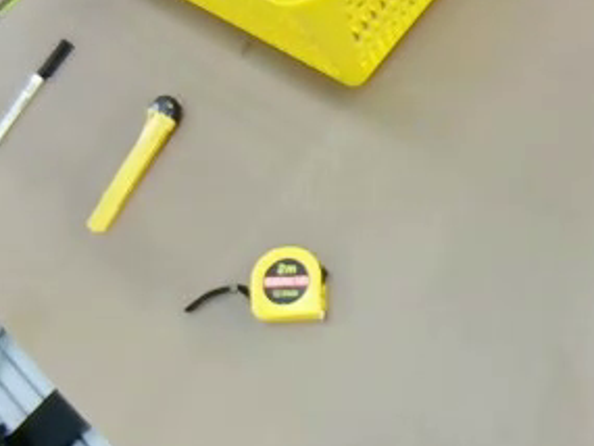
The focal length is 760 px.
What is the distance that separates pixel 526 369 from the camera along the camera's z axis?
0.53m

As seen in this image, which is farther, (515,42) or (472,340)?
(515,42)

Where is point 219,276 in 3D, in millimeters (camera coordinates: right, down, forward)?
(-66, 44, 641)

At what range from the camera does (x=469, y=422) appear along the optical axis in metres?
0.53

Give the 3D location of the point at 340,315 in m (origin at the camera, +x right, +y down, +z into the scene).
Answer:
(0.034, 0.073, 0.593)

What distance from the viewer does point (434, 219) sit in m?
0.60

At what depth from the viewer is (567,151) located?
1.906 ft

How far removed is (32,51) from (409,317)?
53.9 centimetres

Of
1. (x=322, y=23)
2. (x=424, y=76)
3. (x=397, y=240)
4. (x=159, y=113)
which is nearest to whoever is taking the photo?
(x=322, y=23)

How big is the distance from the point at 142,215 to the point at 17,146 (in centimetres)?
19.6

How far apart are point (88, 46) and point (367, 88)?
327mm

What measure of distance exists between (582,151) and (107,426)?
458 mm

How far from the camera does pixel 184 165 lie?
27.32 inches

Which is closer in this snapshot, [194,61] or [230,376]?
[230,376]

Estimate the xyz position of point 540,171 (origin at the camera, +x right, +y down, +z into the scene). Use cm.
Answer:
(19.3, -4.2, 58.3)

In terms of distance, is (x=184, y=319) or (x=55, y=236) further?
(x=55, y=236)

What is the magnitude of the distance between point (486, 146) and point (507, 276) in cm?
11.2

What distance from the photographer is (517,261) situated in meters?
0.56

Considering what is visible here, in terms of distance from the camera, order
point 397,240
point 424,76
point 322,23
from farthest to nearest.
point 424,76 → point 397,240 → point 322,23

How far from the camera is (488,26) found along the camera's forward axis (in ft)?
2.12

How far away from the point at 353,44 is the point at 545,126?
16.9cm

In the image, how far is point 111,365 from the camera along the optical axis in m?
0.65

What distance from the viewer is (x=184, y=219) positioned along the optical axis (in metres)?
0.67
